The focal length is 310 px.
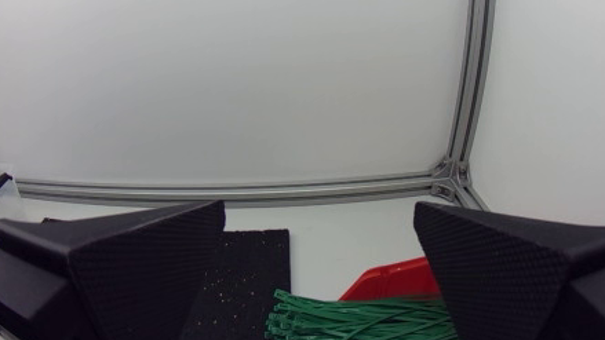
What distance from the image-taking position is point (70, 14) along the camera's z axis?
1.451 feet

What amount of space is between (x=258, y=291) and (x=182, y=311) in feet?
1.33

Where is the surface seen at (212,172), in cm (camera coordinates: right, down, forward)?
(-19.3, 0.9, 65.9)

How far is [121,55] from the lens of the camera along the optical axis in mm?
505

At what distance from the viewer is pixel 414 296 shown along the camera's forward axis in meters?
0.38

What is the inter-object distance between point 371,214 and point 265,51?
378 mm

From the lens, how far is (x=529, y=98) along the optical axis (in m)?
0.39

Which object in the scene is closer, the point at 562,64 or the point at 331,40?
the point at 562,64

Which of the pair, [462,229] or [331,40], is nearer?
[462,229]

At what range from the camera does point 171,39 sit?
0.50 meters

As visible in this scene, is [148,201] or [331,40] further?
[148,201]

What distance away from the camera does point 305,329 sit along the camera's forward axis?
1.055 ft

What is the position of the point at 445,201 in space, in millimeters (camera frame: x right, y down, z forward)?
(313, 77, 640)

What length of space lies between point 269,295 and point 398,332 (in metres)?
0.21

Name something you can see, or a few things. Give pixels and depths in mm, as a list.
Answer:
- red box [393,274]: 360 mm

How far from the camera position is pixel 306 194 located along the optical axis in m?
0.65

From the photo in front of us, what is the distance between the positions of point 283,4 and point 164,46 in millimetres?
230

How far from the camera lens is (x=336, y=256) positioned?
535mm
